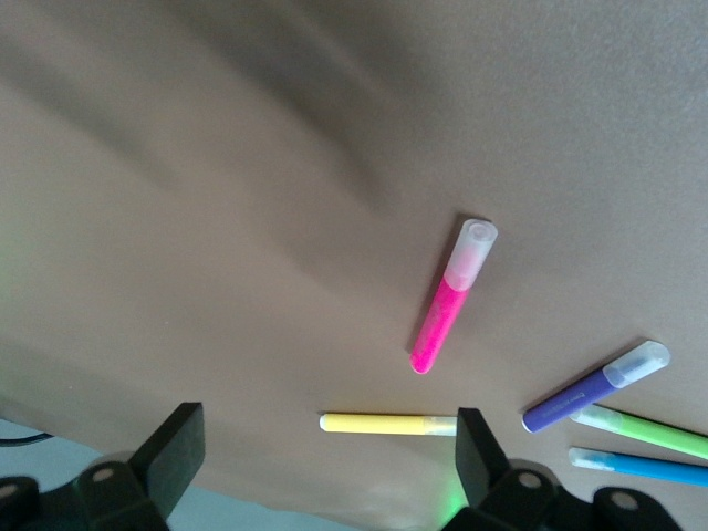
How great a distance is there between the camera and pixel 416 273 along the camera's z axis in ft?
0.74

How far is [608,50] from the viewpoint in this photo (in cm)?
12.9

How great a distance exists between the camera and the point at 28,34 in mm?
152

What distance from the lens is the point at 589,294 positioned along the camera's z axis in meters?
0.22

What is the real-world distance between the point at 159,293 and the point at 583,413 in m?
0.30

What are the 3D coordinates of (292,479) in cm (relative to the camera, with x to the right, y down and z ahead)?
(-9.3, 30.3, 61.8)

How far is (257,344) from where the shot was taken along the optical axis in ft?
1.02

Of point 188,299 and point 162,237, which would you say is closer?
point 162,237

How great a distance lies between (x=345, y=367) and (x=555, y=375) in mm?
145

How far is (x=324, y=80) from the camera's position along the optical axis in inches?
5.90

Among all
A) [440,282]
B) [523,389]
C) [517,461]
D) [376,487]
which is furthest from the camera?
[376,487]

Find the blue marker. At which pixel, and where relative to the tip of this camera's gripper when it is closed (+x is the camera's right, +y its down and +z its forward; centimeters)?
(635, 468), offset (25.2, 11.0, 20.4)

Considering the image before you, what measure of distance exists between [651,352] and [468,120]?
0.18 meters

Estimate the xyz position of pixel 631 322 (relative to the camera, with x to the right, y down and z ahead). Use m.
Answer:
(0.149, 0.028, 0.231)

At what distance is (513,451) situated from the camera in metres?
0.41

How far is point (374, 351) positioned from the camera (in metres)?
0.29

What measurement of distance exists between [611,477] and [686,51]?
0.43 m

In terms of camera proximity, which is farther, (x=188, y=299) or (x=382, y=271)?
(x=188, y=299)
